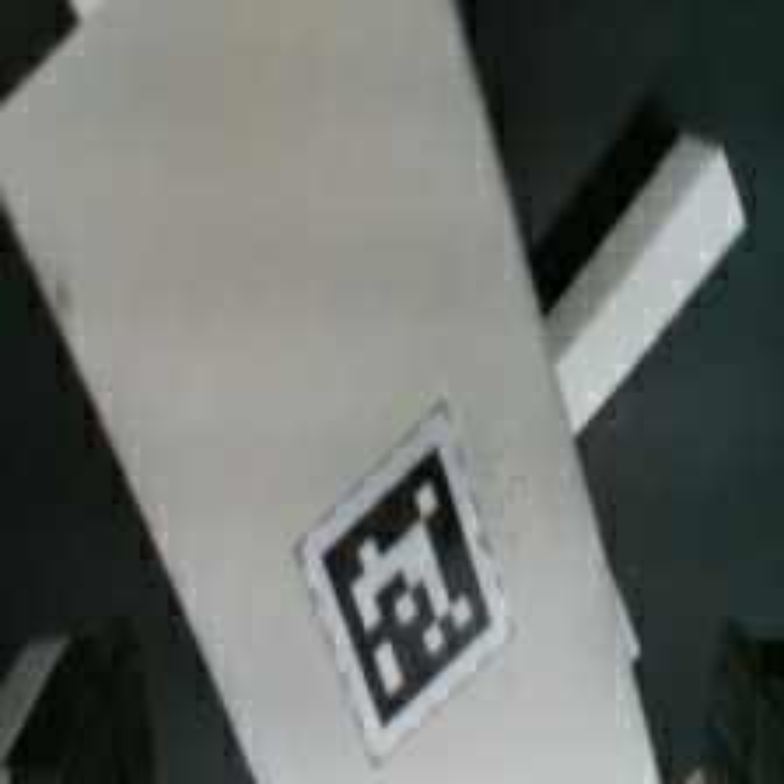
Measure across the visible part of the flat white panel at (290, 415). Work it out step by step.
Actual size ≈ 6.3 cm
Opposite edges: (119, 464), (544, 345)
Apparent size = √((544 - 119)² + (464 - 345)²) = 441 px
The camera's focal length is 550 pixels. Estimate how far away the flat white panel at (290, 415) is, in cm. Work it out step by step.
Depth = focal length × actual size / apparent size = 550 × 6.3 / 441 = 7.9 cm
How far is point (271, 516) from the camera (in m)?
0.084
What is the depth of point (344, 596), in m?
0.087
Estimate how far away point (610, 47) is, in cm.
23.7
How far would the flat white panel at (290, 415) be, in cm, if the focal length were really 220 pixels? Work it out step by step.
Depth = focal length × actual size / apparent size = 220 × 6.3 / 441 = 3.1 cm
